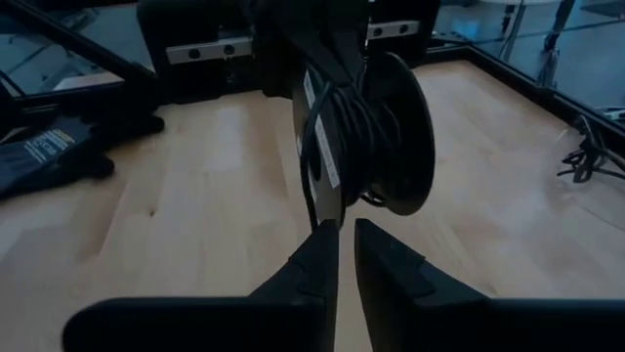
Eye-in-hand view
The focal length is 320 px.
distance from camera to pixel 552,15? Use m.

2.416 metres

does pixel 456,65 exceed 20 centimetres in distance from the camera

yes

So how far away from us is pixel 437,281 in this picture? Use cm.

6.4 centimetres

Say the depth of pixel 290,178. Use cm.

33.4 centimetres

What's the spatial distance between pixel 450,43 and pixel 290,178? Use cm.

40.3 centimetres

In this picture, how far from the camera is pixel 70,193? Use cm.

34.1 centimetres

